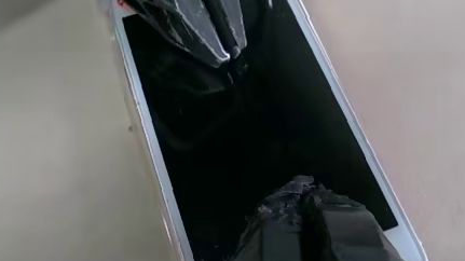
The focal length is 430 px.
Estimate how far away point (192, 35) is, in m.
0.112
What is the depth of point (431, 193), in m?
0.123
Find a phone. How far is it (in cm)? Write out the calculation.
Location: (246, 150)
Endpoints: (155, 173), (348, 104)
Size in pixels = sqrt((348 - 155)^2 + (173 - 104)^2) = 205 px
Real size: about 6.1 cm
Distance from the camera = focal length * real size / size in pixels = 430 * 6.1 / 205 = 12.8 cm
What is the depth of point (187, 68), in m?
0.132
